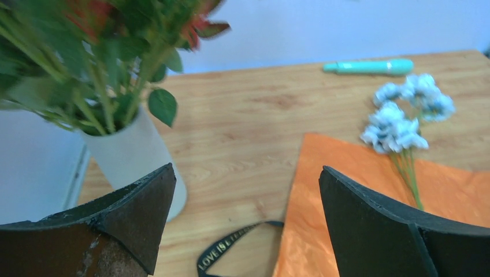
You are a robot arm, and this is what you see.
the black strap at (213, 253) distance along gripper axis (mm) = 24
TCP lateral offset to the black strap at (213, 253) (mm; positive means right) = -54
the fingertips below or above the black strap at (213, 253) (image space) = above
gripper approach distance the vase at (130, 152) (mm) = 90
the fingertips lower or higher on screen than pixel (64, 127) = lower
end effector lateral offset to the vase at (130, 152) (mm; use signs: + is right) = -137
